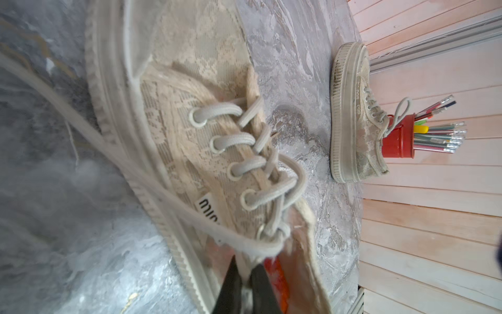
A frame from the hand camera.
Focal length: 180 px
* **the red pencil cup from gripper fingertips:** 440 mm
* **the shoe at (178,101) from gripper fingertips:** 88 mm
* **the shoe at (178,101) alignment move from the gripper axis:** left: 36 mm / up: 72 mm
